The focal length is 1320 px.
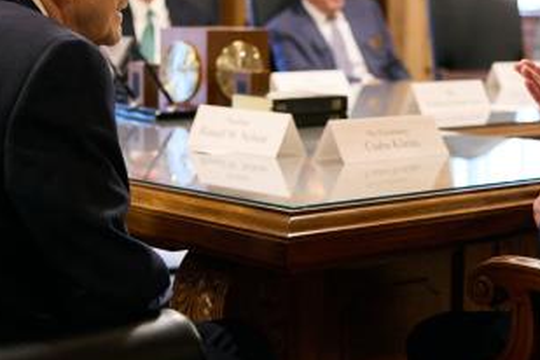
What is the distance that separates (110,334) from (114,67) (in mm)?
2235

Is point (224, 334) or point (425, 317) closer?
point (224, 334)

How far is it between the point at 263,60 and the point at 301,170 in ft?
3.81

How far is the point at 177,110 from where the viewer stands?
11.7 feet

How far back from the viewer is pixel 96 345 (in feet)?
5.34

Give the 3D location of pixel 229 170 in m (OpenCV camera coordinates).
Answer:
(-0.07, -0.02, 2.47)

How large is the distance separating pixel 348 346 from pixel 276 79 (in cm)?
150

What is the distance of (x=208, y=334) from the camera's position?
2088 millimetres

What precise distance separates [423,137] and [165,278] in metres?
0.99

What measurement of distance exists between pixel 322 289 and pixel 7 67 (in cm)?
89

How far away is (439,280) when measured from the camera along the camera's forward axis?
8.45 feet

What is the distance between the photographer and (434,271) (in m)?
2.57

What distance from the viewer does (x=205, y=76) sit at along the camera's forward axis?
140 inches

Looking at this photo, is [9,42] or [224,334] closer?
[9,42]

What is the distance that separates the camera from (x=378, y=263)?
95.8 inches

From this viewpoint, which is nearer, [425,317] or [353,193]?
[353,193]

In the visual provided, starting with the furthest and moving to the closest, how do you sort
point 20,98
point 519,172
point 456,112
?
point 456,112 > point 519,172 > point 20,98

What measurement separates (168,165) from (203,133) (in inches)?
10.0

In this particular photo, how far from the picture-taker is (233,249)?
2.04 metres

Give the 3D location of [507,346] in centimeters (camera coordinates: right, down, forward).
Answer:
(36, 25, 197)

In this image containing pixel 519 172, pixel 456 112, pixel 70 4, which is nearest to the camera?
pixel 70 4

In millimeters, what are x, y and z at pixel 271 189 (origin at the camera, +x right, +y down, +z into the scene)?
(3, 16, 2227)

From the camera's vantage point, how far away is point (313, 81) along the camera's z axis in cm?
385
